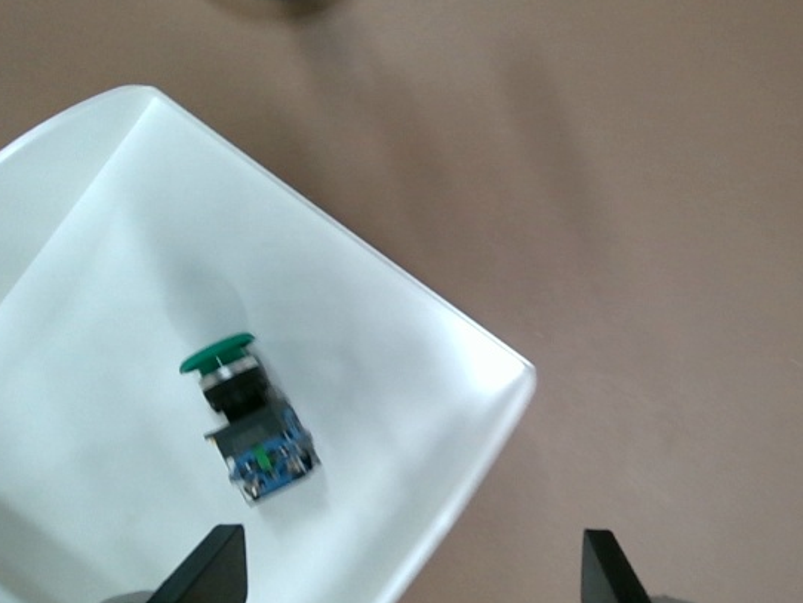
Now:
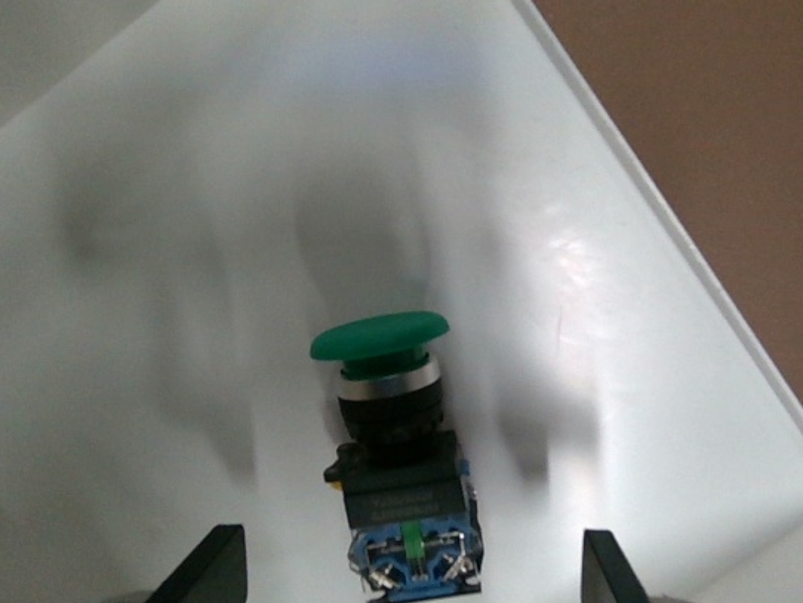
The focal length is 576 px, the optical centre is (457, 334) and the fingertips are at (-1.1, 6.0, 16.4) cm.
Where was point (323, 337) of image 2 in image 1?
[187, 362]
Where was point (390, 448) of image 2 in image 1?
[233, 408]
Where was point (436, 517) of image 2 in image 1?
[269, 440]
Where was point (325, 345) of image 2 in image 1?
[187, 365]
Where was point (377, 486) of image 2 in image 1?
[231, 431]
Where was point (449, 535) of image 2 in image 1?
[281, 449]
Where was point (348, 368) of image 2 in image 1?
[201, 372]
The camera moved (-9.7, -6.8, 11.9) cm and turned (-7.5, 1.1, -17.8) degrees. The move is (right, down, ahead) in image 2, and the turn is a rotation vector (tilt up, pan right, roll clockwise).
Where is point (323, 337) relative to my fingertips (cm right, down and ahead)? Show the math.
Match in image 1: (187, 362)
Lens distortion: small
Without the rotation = (187, 362) rotated by (7.5, -1.1, 17.8) degrees = (187, 200)
Shift in y = 200 - 337 = -137 px
Pixels from centre = 200 - 334 = -134 px
Depth = (focal length * move down - pixels from centre * move ahead) / shift = (576 * (-6.8) - (-134) * 11.9) / (-137) = (-3916.8 - (-1594.6)) / (-137) = -2322.2 / (-137) = 17.0 cm
Right of the camera = (x - centre x) * depth / focal length = (323 - 457) * 17.0 / 576 = -4.0 cm
Down from the camera = (y - centre y) * depth / focal length = (337 - 334) * 17.0 / 576 = 0.1 cm
From the fingertips = (right, down, depth) - fingertips = (-4.0, 0.1, 17.0) - (-1.1, 6.0, 16.4) = (-2.9, -5.9, 0.6) cm
Would closing now pinch that exact spot? no
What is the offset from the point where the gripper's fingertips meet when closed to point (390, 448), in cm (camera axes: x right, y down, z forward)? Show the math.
Match in image 1: (233, 408)
Lens distortion: small
Without the rotation = (233, 408) rotated by (7.5, -1.1, 17.8) degrees = (220, 260)
Shift in y = 260 - 448 = -188 px
Pixels from centre = 260 - 334 = -74 px
Depth = (focal length * move down - pixels from centre * move ahead) / shift = (576 * (-6.8) - (-74) * 11.9) / (-188) = (-3916.8 - (-880.6)) / (-188) = -3036.2 / (-188) = 16.1 cm
Right of the camera = (x - centre x) * depth / focal length = (390 - 457) * 16.1 / 576 = -1.9 cm
Down from the camera = (y - centre y) * depth / focal length = (448 - 334) * 16.1 / 576 = 3.2 cm
From the fingertips = (right, down, depth) - fingertips = (-1.9, 3.2, 16.1) - (-1.1, 6.0, 16.4) = (-0.8, -2.8, -0.3) cm
Would closing now pinch that exact spot? no
